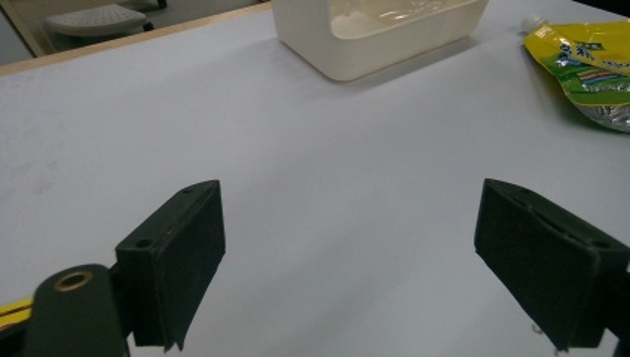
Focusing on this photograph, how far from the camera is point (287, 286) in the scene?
180mm

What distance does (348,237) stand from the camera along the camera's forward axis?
202 mm

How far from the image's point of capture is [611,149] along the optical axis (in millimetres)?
259

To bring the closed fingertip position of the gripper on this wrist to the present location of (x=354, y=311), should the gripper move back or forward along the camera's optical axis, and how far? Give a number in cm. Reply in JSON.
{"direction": "forward", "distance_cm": 5.8}

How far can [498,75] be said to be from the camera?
0.330 meters

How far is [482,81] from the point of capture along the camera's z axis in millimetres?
322

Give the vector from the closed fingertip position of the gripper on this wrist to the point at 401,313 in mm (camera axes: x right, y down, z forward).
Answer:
(37, 64, 58)

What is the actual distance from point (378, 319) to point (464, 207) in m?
0.100

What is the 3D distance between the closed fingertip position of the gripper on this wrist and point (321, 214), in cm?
10.1

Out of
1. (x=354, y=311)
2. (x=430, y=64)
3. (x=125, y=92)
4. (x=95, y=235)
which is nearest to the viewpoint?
(x=354, y=311)

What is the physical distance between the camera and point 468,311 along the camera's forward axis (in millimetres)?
172

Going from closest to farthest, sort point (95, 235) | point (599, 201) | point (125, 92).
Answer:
point (95, 235) → point (599, 201) → point (125, 92)

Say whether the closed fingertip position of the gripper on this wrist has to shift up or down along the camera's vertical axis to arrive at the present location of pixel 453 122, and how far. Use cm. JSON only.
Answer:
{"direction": "up", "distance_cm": 5.6}

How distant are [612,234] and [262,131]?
0.253 m

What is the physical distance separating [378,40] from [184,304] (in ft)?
0.910

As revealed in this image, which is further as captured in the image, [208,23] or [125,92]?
[208,23]

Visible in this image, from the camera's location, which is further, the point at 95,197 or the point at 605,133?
the point at 605,133

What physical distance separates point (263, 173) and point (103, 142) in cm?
13.5

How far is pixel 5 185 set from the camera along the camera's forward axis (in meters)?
0.224

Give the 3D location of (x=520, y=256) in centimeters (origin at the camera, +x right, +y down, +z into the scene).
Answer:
(5.1, 1.9, 7.9)

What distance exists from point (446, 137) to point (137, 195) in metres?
0.239

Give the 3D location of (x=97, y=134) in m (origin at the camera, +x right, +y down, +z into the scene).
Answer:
(-0.177, -0.036, 0.261)

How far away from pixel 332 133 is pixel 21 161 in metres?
0.236

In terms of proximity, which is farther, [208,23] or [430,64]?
[208,23]

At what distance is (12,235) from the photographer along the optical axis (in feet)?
0.649

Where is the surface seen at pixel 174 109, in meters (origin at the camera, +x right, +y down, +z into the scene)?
(-0.124, -0.061, 0.284)

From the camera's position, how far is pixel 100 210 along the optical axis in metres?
0.211
